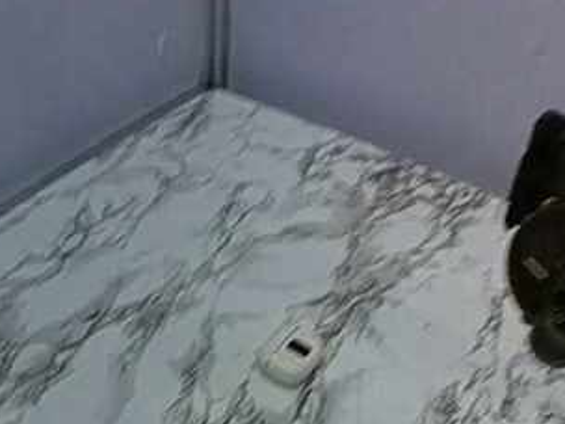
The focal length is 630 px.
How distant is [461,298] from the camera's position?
1.963 ft

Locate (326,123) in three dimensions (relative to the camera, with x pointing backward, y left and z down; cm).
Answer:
(-90.9, -6.4, -12.8)

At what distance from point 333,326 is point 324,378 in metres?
0.060

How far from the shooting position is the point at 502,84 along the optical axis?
736 mm

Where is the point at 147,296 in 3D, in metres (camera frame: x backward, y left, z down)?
(-0.564, 0.124, 0.078)

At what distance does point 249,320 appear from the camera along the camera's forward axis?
55.3 cm

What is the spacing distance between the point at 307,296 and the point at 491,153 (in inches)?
14.04

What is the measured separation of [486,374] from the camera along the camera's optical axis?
1.721 ft

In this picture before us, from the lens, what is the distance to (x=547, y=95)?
2.328 ft

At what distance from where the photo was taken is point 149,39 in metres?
0.807

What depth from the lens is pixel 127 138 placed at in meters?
0.785

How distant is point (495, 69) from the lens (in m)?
0.731

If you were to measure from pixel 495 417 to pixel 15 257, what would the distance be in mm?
476

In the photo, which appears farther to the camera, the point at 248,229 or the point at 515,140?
the point at 515,140

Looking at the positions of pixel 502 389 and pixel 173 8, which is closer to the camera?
pixel 502 389

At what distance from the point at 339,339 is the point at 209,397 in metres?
0.130

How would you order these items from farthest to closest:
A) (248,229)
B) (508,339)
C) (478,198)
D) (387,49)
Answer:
1. (387,49)
2. (478,198)
3. (248,229)
4. (508,339)

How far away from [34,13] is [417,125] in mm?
500

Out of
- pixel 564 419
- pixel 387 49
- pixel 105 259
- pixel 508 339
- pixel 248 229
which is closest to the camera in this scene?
pixel 564 419

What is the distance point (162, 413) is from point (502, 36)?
0.567 metres

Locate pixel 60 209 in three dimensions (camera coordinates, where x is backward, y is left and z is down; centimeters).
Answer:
(-65.8, 24.2, -0.5)

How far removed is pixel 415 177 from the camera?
0.762 metres

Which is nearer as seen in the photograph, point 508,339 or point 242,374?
point 242,374
